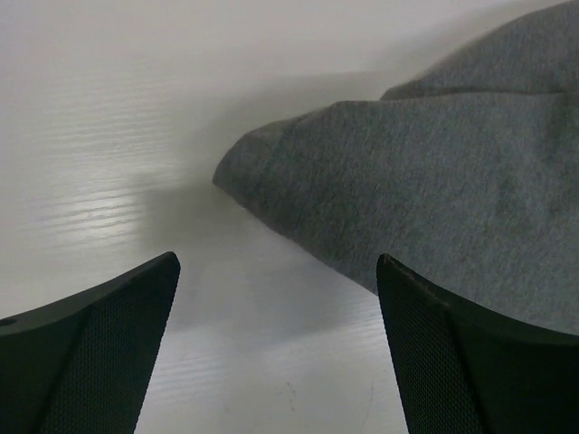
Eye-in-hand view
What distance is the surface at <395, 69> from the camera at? Around 20.7 cm.
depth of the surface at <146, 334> Around 11.6 cm.
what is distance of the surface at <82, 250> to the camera Around 18.0 cm.
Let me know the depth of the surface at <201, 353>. Around 20.0 cm.
